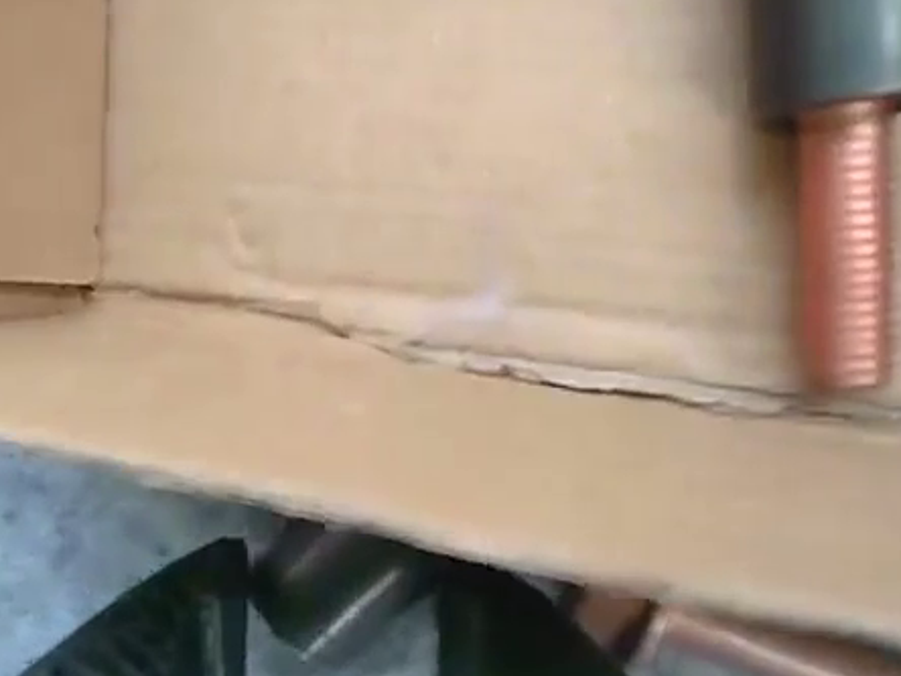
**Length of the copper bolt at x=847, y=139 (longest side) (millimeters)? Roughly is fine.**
around 30 millimeters

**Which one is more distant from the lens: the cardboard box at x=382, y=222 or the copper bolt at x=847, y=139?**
the cardboard box

